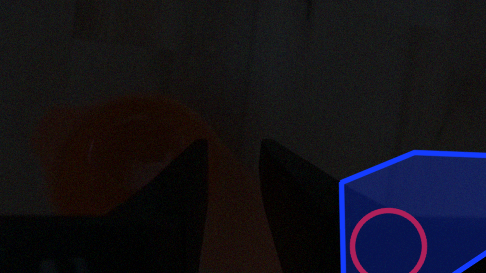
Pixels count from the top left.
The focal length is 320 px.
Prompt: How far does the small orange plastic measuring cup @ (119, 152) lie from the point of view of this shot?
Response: about 13.4 cm

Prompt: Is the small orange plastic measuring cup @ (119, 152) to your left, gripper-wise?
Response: yes

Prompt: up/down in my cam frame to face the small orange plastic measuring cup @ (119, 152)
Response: down

